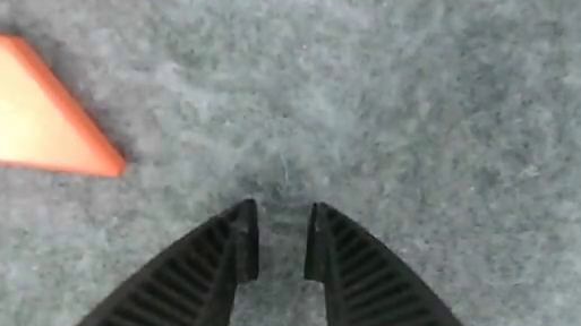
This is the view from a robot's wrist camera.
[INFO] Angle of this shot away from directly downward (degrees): 15
